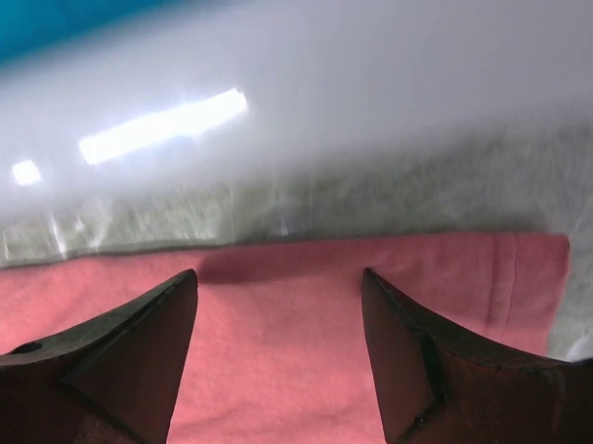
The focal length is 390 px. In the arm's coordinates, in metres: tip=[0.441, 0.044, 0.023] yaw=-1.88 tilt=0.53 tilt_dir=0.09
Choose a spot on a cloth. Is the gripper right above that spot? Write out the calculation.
Cloth: pixel (277, 389)
Spot straight below the gripper: (280, 275)
Error right in the picture: about -0.002 m
Error up in the picture: about -0.059 m
Picture right, in the arm's axes = (cos(yaw), sin(yaw)) = (cos(-1.88), sin(-1.88)) = (-0.304, -0.953)
Picture up, in the arm's axes = (-sin(yaw), cos(yaw)) = (0.953, -0.304)
Move = error right * picture right + error up * picture up = -0.002 * (-0.304, -0.953) + (-0.059) * (0.953, -0.304) = (-0.056, 0.020) m
Goal = tip + move = (0.441, 0.044) + (-0.056, 0.020) = (0.385, 0.064) m
Distance to move = sqrt((-0.056)^2 + 0.020^2) = 0.059 m
Lined up (within 0.02 m)? 0.059 >= 0.02, so no
